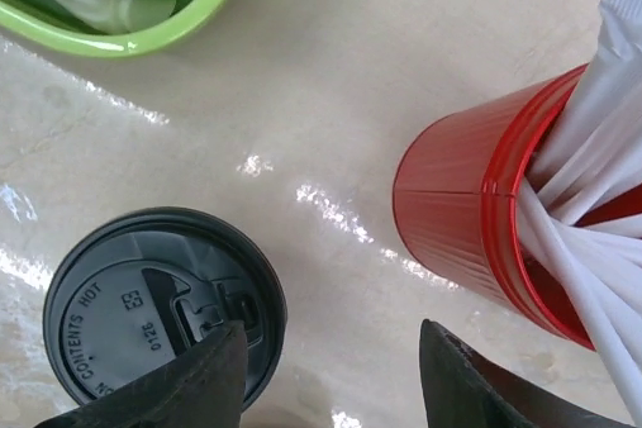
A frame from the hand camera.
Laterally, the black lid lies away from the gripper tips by 6.3 cm left.
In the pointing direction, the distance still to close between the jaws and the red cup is 7.5 cm.
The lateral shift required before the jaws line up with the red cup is 5.1 cm right.
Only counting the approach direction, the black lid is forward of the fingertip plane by 2.5 cm.
